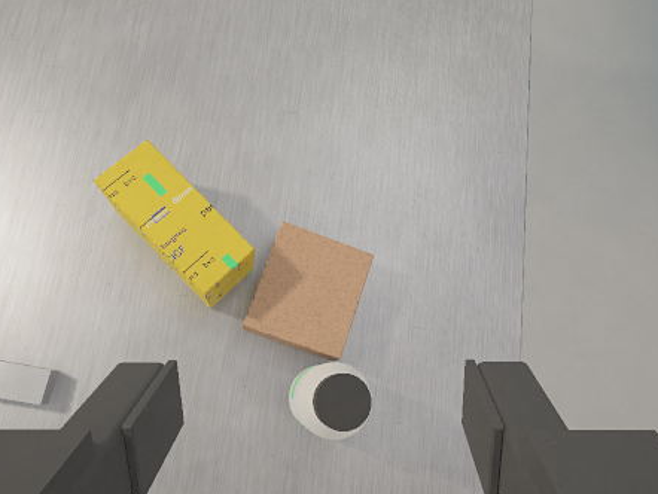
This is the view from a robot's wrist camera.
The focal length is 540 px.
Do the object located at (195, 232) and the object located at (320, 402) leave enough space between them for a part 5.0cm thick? Yes
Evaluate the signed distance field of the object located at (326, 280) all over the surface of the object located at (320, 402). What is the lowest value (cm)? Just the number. 0.4
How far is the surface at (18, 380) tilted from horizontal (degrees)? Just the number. 0
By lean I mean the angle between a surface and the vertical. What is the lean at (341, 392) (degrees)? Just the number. 90
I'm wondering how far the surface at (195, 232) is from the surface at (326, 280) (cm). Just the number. 9.1
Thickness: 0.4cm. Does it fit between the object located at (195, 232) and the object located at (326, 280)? Yes
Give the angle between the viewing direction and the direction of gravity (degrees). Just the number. 17
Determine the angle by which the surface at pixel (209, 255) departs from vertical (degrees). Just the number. 90
